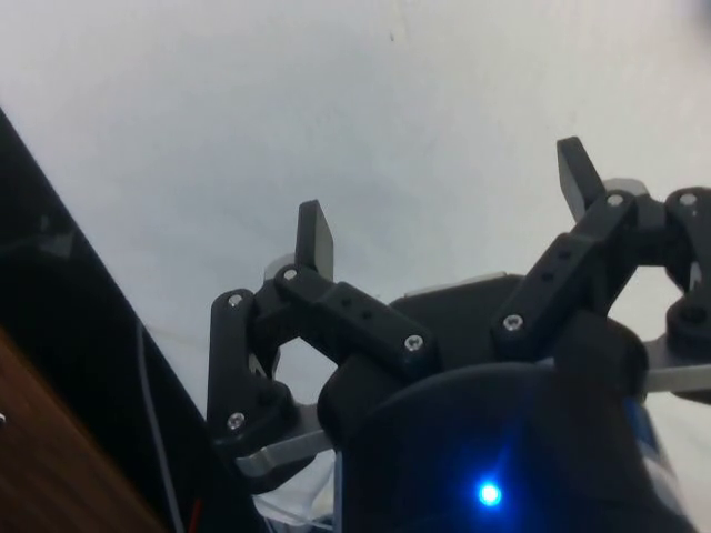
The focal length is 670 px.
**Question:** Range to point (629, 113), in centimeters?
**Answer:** Roughly 45.8 centimeters from the viewpoint.

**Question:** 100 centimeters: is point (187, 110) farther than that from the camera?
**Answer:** no

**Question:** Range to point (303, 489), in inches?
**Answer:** 33.7 inches or so.

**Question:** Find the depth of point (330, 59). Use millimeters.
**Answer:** About 451 millimeters.

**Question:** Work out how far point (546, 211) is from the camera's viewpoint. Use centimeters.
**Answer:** 52.2 centimeters, roughly.

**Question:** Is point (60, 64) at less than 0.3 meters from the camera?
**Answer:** no

